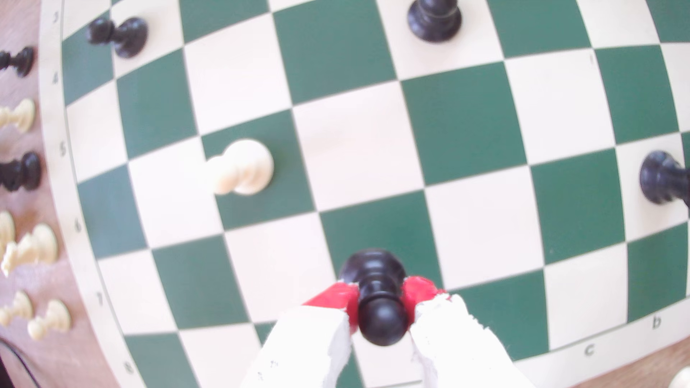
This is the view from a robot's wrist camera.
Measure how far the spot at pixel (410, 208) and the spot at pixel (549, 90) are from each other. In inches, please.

approximately 2.5 in

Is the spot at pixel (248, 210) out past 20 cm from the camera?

no

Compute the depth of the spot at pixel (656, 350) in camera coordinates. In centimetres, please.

approximately 14.5 cm

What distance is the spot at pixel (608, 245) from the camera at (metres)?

approximately 0.141 m

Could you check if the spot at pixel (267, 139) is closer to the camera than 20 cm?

yes

